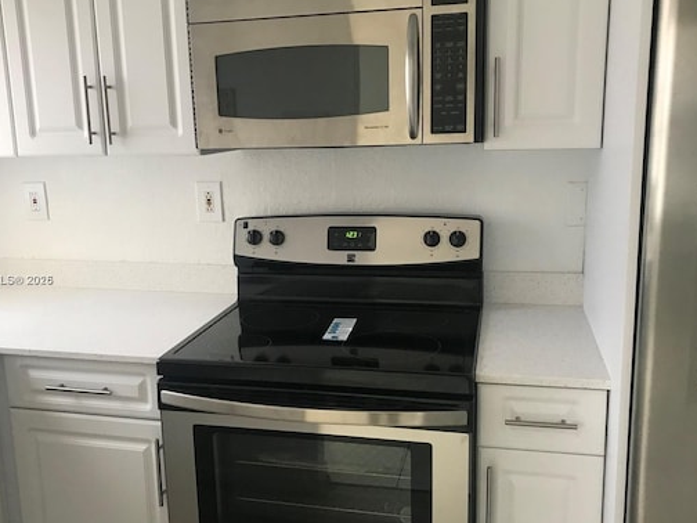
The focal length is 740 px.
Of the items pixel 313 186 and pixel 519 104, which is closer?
pixel 519 104

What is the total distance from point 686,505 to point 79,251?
196 centimetres

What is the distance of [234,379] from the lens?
1.72m

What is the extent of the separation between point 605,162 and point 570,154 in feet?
1.11

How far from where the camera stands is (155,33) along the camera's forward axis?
196 centimetres

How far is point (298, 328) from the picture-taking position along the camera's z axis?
1.99 meters

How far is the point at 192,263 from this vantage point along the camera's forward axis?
2408mm

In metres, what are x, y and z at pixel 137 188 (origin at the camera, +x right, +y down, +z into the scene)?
(-0.69, -0.24, 2.40)

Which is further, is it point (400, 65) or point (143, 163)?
point (143, 163)

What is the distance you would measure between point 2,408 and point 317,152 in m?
1.15

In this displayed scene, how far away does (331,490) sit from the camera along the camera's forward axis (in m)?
1.74

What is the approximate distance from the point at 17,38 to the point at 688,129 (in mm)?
1724

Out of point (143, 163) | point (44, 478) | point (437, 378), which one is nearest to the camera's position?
point (437, 378)

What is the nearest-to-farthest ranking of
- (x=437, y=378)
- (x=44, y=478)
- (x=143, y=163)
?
(x=437, y=378), (x=44, y=478), (x=143, y=163)

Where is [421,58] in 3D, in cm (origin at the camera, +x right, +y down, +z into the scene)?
(17, -48, 177)

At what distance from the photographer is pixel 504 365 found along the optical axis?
1.69 m

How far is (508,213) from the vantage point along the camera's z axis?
217cm

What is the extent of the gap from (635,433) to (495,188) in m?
0.90

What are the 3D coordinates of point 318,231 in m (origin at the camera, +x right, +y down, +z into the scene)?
(-0.09, -0.09, 2.19)

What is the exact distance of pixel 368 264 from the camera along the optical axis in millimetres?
2159

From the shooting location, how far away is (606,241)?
1715 millimetres

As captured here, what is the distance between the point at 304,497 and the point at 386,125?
0.92m

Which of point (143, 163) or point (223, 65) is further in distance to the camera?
point (143, 163)
